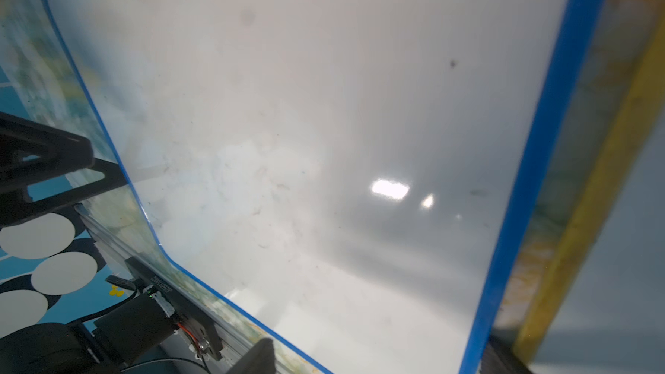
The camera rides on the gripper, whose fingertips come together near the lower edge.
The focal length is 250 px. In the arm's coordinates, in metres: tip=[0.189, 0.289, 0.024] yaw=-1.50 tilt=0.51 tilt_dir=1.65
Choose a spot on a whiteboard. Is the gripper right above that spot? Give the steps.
Whiteboard: pixel (318, 126)
Where the gripper would land: (391, 313)
Error right in the image ~ -0.029 m
Error up in the image ~ 0.073 m
Image right, in the arm's axes = (cos(yaw), sin(yaw)) = (cos(-1.50), sin(-1.50)) = (0.071, -0.997)
Image up, in the arm's axes = (-sin(yaw), cos(yaw)) = (0.997, 0.071)
Move = error right * image right + error up * image up = -0.029 * (0.071, -0.997) + 0.073 * (0.997, 0.071) = (0.071, 0.034) m
New position = tip + move = (0.189, 0.289) + (0.071, 0.034) = (0.260, 0.323) m
Distance to move = sqrt(0.071**2 + 0.034**2) = 0.079 m
Lined up (within 0.02 m)? 0.079 >= 0.02, so no
